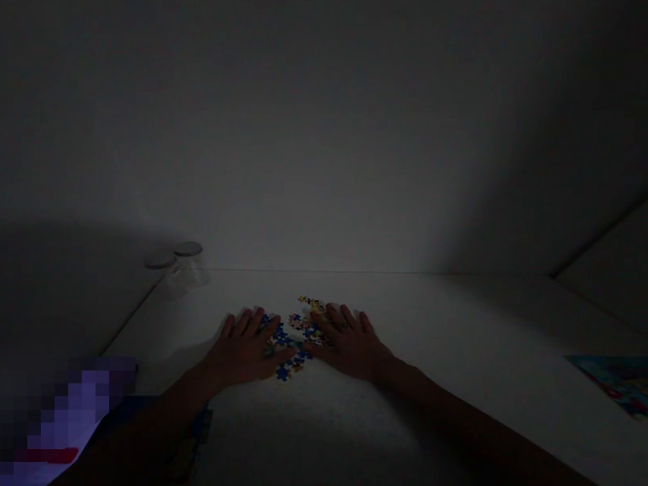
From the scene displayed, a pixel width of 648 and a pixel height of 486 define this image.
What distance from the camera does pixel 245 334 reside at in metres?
0.395

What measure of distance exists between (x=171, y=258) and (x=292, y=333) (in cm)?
28.3

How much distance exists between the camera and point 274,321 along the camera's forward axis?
43.1 cm

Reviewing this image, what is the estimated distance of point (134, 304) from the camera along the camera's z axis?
0.411 m

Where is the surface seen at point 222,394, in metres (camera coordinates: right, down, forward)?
(-0.137, 0.274, 0.308)

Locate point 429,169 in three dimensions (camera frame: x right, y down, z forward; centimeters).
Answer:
(20.9, -20.0, 57.7)

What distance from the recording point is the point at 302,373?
0.356 m

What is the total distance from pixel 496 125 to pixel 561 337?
1.764 feet

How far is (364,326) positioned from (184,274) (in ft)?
1.229

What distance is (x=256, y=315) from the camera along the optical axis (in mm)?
434

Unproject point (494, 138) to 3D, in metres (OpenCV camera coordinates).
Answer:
(0.328, -0.272, 0.583)

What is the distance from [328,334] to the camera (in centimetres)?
42.6

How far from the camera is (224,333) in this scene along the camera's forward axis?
0.391m

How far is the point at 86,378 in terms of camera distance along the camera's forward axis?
10.41 inches

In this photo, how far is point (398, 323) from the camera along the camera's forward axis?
21.48 inches
